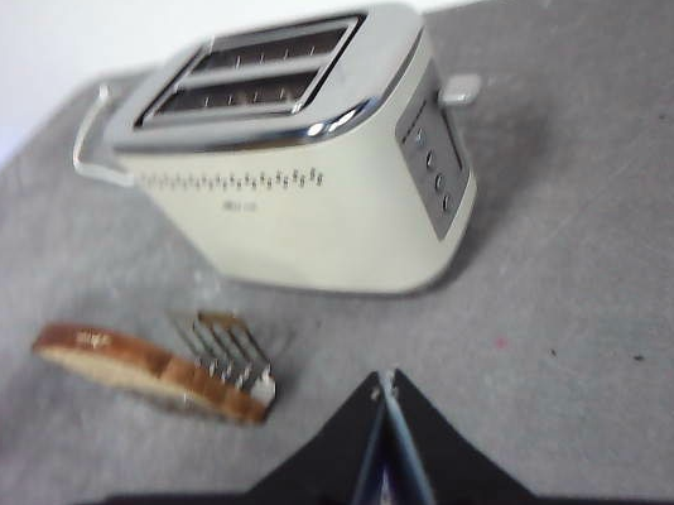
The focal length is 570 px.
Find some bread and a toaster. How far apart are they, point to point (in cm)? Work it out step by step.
Bread: pixel (111, 359), depth ≈ 34.7 cm
Toaster: pixel (298, 148), depth ≈ 34.7 cm
Offset in the image plane ≈ 17.1 cm
Depth offset = 34.7 − 34.7 = 0.0 cm
Total distance = √(offset in the image plane² + depth offset²) = √(17.1² + 0.0²) = 17.1 cm
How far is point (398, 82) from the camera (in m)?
0.355
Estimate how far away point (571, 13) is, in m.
0.653
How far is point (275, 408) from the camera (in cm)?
44.6
